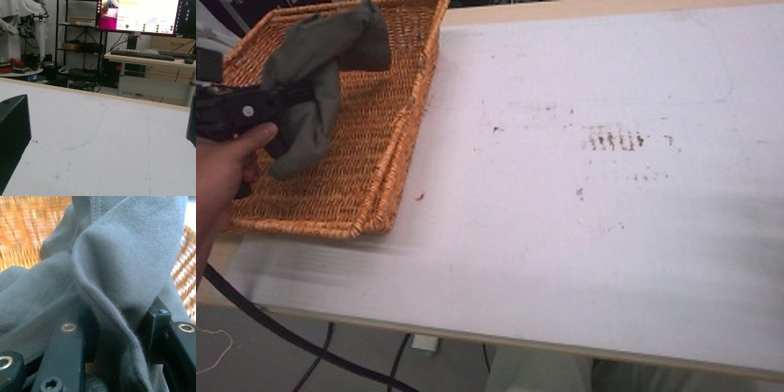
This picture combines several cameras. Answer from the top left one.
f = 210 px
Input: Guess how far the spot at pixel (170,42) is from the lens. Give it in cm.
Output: 225.4 cm.
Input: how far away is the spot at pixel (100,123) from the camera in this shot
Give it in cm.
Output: 30.7 cm.
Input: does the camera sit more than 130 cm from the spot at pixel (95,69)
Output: Yep.
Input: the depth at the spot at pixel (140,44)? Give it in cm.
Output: 268.8 cm.
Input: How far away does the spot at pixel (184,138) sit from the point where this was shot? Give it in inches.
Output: 11.3 in.
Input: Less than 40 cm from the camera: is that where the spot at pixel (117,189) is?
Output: Yep.
